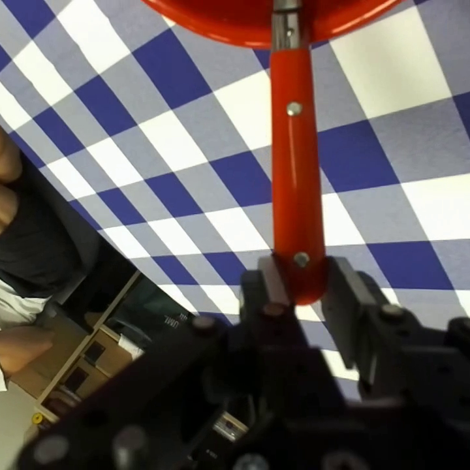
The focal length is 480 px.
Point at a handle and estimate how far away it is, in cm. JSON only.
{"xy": [296, 168], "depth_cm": 16.0}
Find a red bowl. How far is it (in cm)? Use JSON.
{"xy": [232, 21], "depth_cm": 18.0}
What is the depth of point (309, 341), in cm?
11.6
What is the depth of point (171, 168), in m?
0.36
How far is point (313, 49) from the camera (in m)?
0.23
